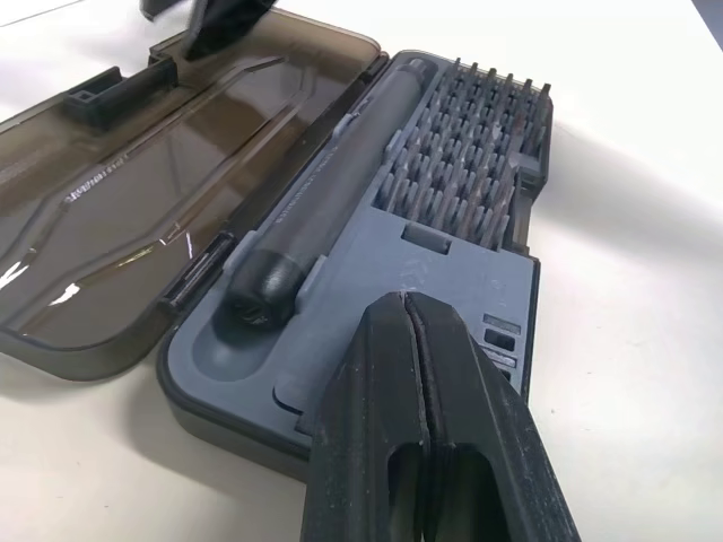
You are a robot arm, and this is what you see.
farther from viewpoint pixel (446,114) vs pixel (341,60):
Pixel (341,60).
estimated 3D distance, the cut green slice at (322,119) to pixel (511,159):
Can't see any cut green slice.
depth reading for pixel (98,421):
4.1 in.
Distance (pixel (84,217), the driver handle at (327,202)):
2.9 in.
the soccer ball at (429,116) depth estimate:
Not in this picture.
